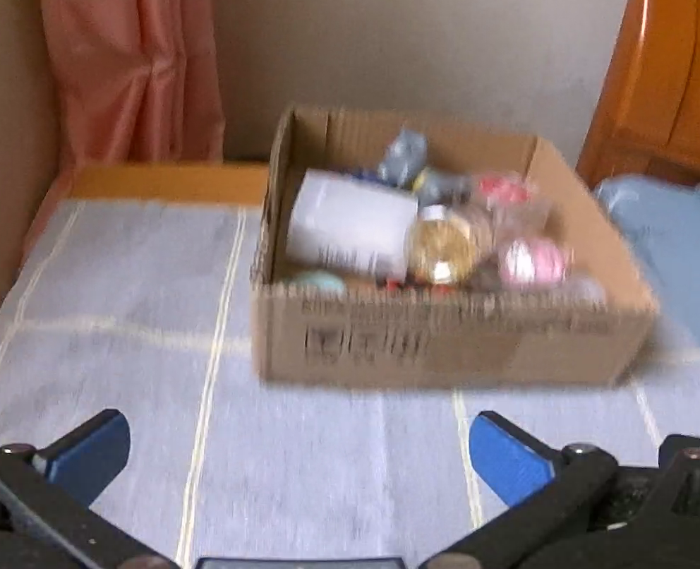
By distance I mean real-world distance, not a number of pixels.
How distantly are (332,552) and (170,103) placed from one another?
2.013 ft

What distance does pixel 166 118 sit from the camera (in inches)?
26.22

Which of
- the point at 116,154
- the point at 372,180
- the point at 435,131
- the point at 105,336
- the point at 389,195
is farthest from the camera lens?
the point at 116,154

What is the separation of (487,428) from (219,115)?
0.777 metres

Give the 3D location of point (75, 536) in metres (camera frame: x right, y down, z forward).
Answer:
(-0.039, 0.037, 0.063)

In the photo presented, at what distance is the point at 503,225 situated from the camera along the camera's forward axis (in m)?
0.389

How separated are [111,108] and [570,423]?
665mm

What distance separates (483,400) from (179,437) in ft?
0.613

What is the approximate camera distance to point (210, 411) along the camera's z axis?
290 millimetres

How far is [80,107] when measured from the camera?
0.656 meters

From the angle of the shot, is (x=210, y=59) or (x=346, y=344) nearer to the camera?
(x=346, y=344)

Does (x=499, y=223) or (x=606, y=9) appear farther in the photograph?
(x=606, y=9)

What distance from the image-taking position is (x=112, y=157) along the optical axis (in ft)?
2.117

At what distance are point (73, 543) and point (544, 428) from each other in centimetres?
30.4

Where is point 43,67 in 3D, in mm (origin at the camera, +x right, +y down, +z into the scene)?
(-424, -311, 603)

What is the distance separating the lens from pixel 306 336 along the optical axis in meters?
0.280

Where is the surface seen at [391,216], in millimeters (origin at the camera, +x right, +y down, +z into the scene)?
(28, -46, 353)

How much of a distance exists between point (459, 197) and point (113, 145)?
482mm

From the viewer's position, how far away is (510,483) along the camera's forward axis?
113 mm

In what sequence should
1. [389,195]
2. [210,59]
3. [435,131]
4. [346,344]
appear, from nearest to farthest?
1. [346,344]
2. [389,195]
3. [435,131]
4. [210,59]

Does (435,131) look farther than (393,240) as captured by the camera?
Yes

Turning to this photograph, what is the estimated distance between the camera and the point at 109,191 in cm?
43.9

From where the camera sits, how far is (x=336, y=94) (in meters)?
0.969
